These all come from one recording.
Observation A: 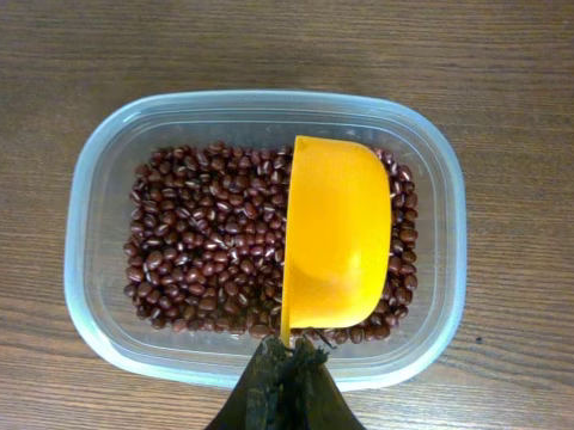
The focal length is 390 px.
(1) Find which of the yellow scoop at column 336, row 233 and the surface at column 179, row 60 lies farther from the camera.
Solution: surface at column 179, row 60
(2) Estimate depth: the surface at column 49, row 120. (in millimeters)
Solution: 244
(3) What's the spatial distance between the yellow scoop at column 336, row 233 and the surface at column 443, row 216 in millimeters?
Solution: 76
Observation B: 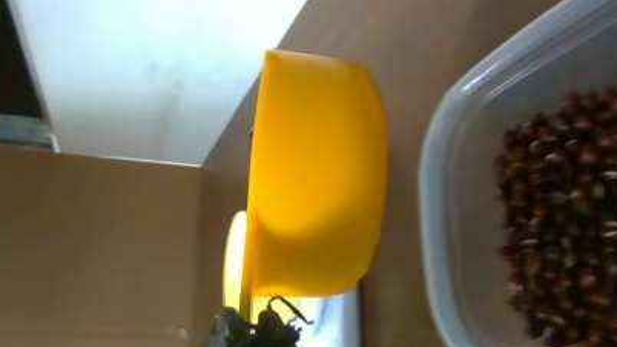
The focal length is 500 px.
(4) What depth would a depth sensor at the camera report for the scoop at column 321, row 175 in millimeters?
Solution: 108
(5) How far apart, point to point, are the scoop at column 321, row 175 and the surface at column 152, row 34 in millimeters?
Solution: 660
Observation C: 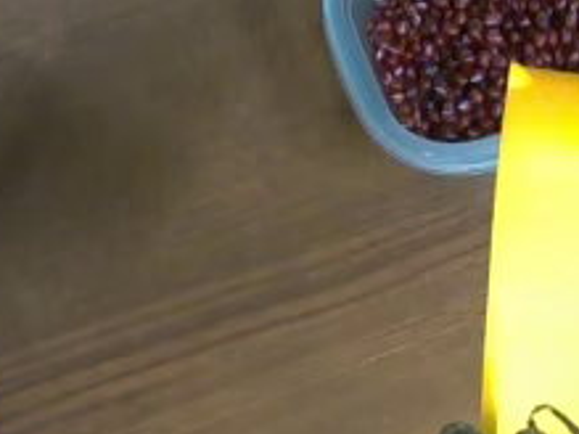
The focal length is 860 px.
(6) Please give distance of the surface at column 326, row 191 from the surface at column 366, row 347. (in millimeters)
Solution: 73
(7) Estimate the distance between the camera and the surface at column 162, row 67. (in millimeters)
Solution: 436
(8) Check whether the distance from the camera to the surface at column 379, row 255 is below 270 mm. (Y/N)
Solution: N.
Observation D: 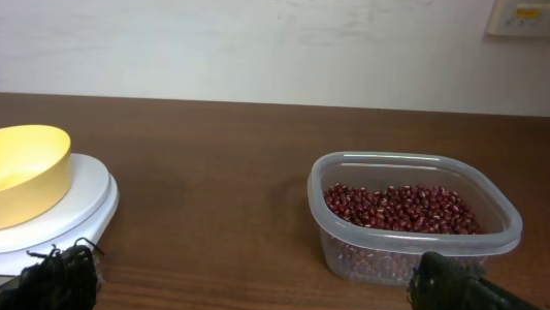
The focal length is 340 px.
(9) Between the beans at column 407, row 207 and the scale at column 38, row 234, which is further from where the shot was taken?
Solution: beans
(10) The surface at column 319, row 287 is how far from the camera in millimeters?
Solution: 291
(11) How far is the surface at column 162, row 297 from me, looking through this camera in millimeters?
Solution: 273
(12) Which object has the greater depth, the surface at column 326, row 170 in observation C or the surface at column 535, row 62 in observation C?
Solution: surface at column 326, row 170 in observation C
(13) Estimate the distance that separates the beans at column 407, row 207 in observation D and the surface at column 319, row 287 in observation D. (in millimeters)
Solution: 111
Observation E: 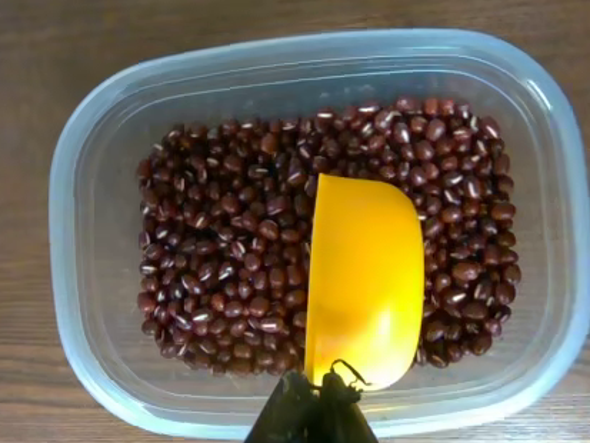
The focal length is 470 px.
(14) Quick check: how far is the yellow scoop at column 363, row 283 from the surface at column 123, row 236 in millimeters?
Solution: 100
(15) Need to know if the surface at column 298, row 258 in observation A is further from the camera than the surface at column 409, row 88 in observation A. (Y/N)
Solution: N.
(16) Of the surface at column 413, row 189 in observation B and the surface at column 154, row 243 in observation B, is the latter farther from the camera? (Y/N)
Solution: Y.
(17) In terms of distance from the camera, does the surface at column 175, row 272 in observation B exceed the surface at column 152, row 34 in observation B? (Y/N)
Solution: Y.
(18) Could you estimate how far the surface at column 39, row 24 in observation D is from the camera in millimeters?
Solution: 551
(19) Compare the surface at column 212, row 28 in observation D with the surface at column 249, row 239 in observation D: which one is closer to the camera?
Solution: surface at column 249, row 239 in observation D
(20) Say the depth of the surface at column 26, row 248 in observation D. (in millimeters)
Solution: 270
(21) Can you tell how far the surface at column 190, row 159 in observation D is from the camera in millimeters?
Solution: 450
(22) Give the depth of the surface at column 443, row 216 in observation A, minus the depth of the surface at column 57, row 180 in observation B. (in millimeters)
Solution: -980
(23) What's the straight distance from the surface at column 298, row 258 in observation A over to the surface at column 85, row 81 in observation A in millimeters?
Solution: 219
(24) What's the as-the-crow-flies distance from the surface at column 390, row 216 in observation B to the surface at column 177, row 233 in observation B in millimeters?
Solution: 912
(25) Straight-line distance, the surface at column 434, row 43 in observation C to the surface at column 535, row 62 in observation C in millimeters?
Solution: 44
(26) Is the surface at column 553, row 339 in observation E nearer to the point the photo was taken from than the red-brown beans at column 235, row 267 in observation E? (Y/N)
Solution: Y.
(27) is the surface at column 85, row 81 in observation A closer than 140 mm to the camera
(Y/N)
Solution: N.
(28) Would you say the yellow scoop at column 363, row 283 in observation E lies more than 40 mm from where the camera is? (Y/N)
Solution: Y.
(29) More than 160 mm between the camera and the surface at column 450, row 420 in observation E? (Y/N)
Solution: N.
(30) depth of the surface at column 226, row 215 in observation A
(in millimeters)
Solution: 191
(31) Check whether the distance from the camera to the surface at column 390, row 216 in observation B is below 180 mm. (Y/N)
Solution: N.
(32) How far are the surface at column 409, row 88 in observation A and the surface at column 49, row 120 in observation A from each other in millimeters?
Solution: 224
